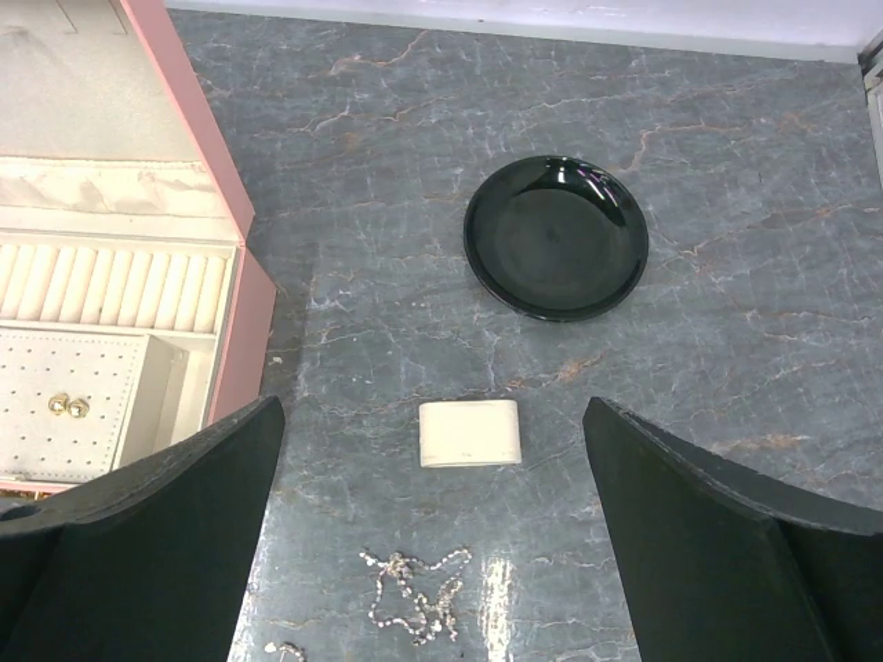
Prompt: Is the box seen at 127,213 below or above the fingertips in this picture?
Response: above

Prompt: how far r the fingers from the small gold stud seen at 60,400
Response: 30.7 cm

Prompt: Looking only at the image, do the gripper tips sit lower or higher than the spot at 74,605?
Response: higher

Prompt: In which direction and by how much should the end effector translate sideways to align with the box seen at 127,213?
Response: 21.0 cm left

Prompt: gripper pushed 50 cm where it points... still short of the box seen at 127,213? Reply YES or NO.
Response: NO

